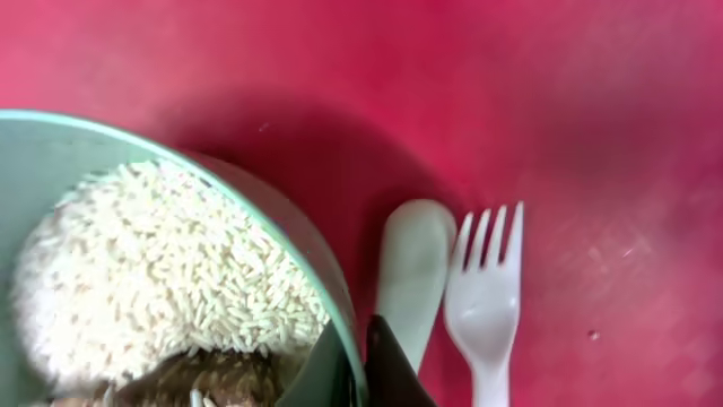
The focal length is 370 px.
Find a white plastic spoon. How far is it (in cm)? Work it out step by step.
Position in the image: (412, 271)
Endpoints: (378, 276), (443, 290)
Apparent size = √((443 - 378)² + (290 - 276)²) = 66 px
True size ≈ 2.1 cm
Depth = focal length · true size / apparent size = 370 · 2.1 / 66 = 11.8 cm
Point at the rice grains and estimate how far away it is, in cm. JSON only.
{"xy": [158, 271], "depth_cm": 10.0}
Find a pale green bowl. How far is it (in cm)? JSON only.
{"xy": [68, 158], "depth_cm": 9.2}
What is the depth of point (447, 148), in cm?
10.9
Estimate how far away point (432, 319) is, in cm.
11.5
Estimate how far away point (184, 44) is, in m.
0.10
